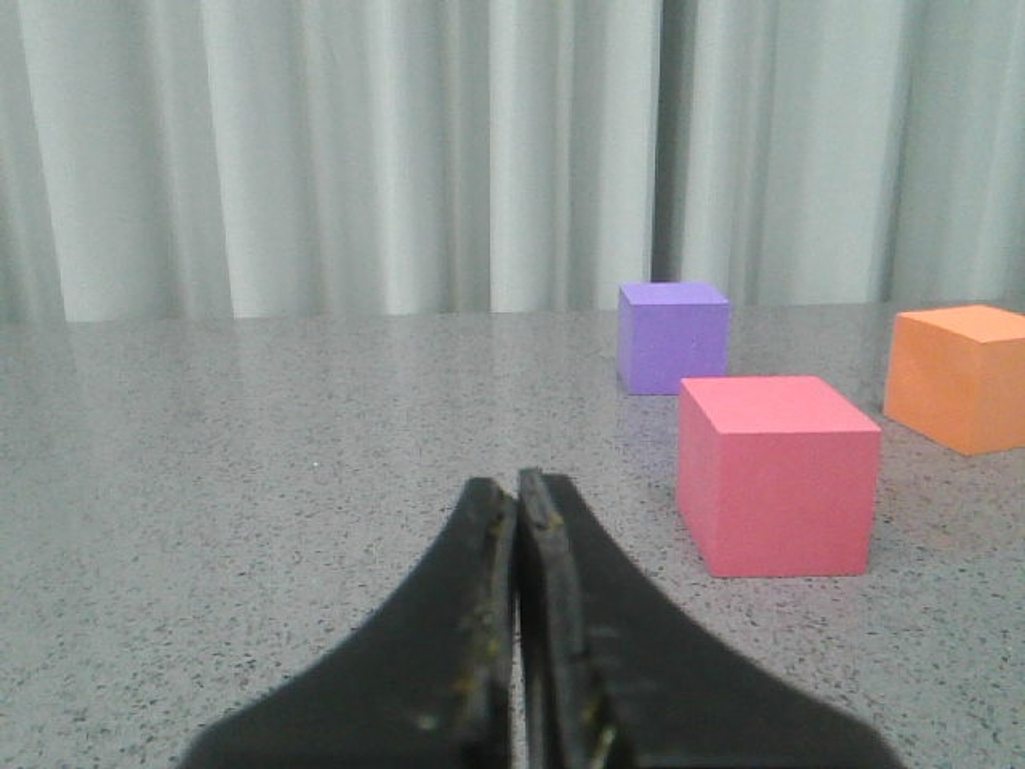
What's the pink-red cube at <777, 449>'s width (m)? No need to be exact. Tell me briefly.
About 0.08 metres, judging by the image.

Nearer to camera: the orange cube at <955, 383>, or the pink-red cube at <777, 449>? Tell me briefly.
Closer: the pink-red cube

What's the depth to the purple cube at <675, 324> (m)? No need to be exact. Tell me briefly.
About 0.48 metres.

